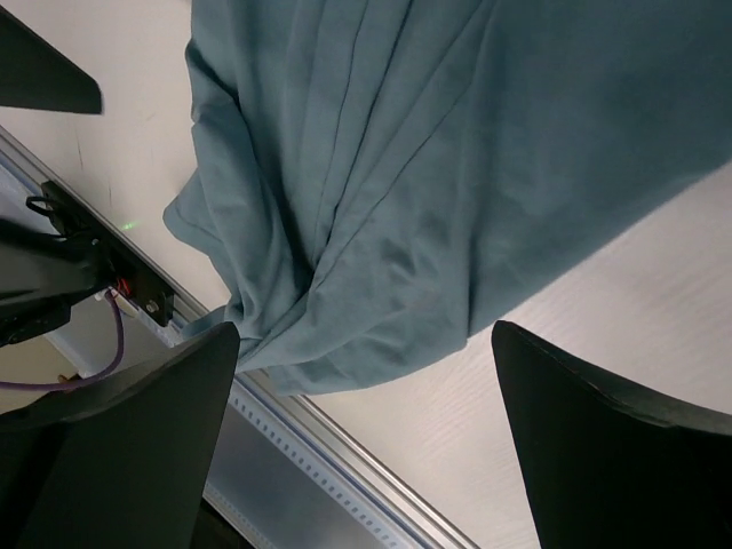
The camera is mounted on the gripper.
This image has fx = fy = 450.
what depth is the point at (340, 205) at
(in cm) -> 26.0
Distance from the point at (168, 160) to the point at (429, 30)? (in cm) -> 25.3
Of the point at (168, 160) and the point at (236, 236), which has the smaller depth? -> point at (236, 236)
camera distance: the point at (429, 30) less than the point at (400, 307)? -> Yes.
